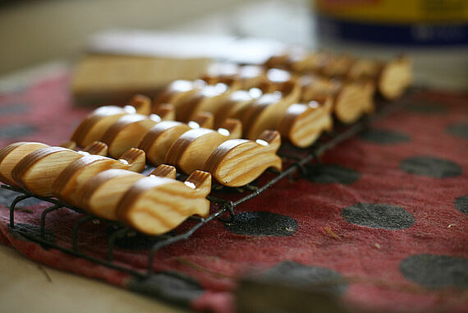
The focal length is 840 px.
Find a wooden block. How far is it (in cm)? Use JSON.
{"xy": [129, 75], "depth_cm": 64.2}
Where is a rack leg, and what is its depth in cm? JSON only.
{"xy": [13, 209], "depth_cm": 41.7}
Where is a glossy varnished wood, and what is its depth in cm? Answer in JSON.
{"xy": [164, 202], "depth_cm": 37.2}
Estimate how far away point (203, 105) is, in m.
0.49
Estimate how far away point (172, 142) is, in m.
0.43
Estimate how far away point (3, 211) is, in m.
0.44
